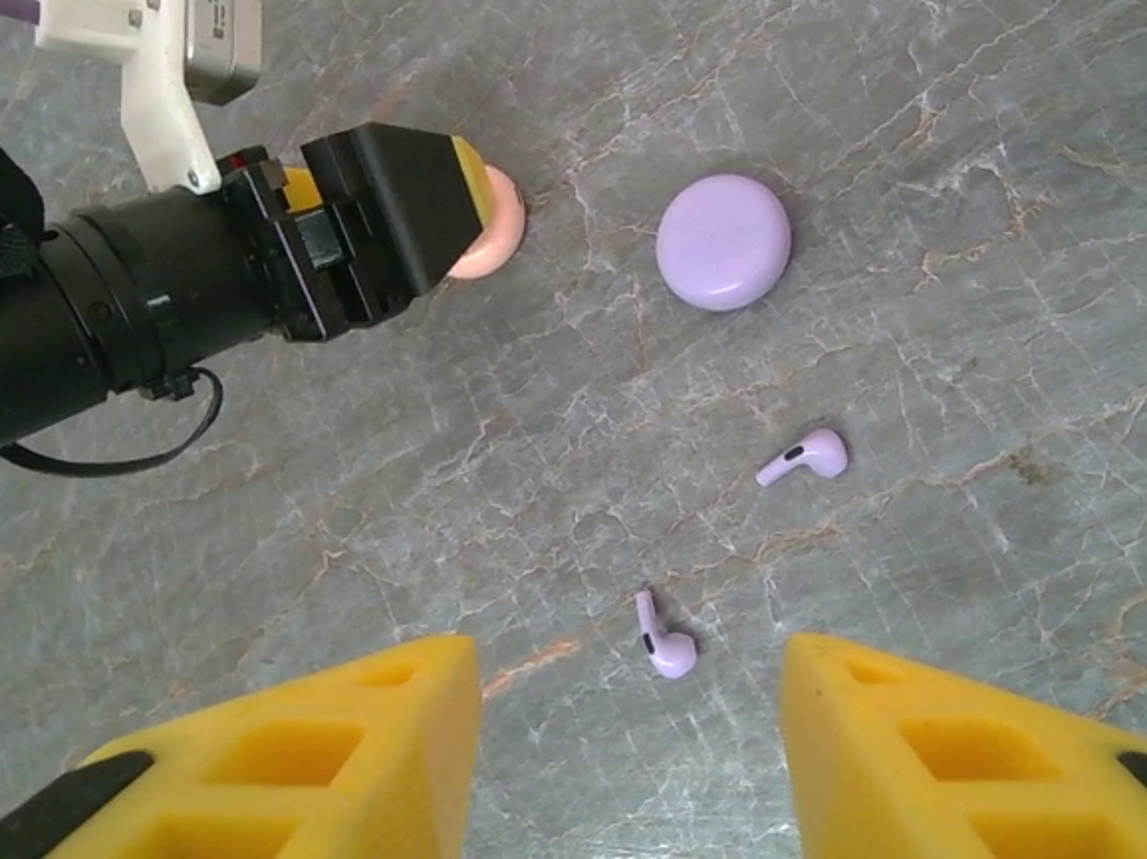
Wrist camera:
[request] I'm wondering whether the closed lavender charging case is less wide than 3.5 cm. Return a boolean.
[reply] false
